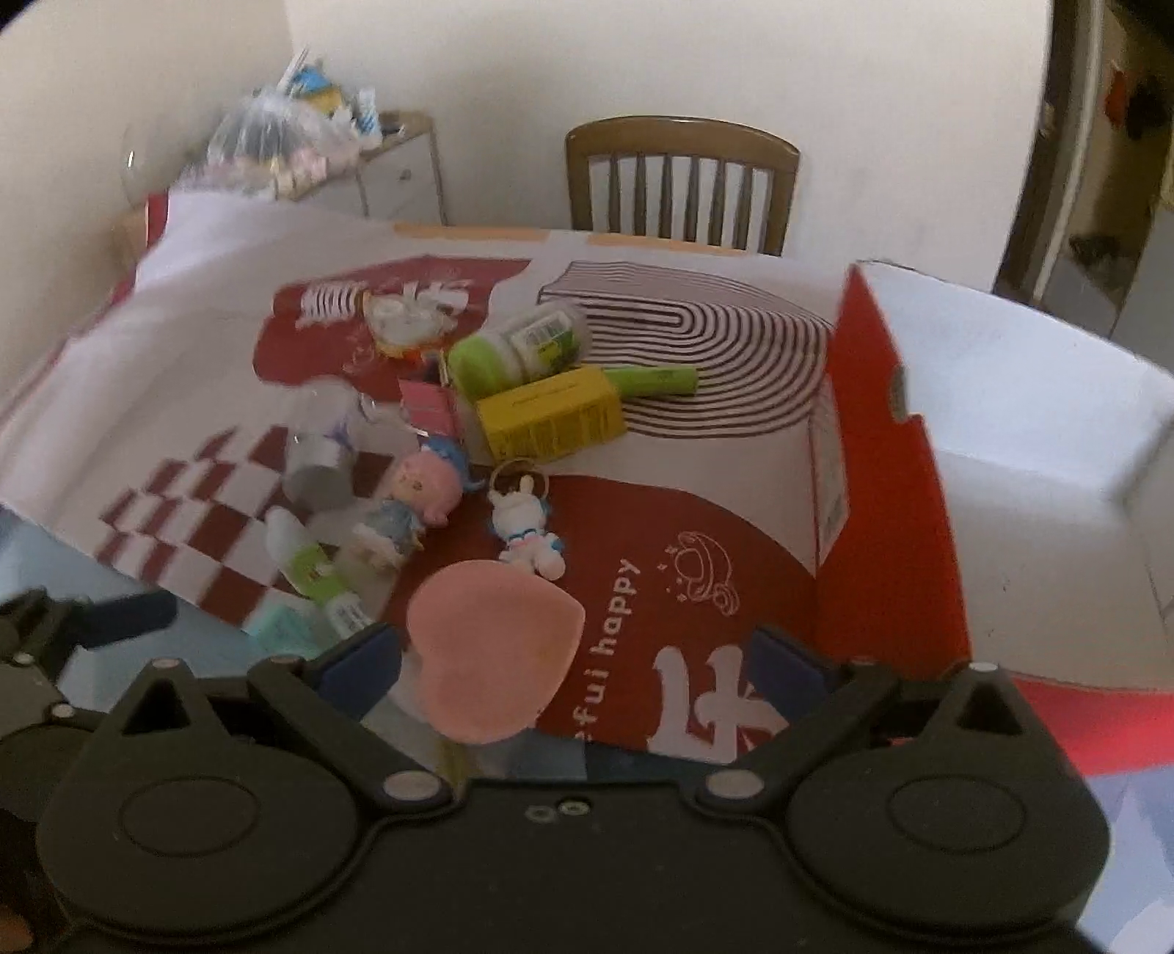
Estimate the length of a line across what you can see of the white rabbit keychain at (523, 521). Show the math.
Physical size ≈ 2.5 cm
Edge pixels: (493, 528), (547, 517)
Size in pixels = √((547 - 493)² + (528 - 517)²) = 55 px
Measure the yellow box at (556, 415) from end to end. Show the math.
Physical size ≈ 7.0 cm
Edge pixels: (487, 439), (618, 395)
Size in pixels = √((618 - 487)² + (439 - 395)²) = 138 px
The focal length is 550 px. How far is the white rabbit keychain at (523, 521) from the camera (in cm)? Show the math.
Distance from the camera = focal length · physical size / size in pixels = 550 · 2.5 / 55 = 25.0 cm
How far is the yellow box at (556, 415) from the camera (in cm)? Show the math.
Distance from the camera = focal length · physical size / size in pixels = 550 · 7.0 / 138 = 27.9 cm
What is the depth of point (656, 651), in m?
0.216
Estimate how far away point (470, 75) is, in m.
0.871
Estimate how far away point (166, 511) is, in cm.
27.5
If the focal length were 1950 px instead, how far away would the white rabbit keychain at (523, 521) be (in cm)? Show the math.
Distance from the camera = focal length · physical size / size in pixels = 1950 · 2.5 / 55 = 88.6 cm
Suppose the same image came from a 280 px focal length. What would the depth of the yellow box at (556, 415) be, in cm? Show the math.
Distance from the camera = focal length · physical size / size in pixels = 280 · 7.0 / 138 = 14.2 cm
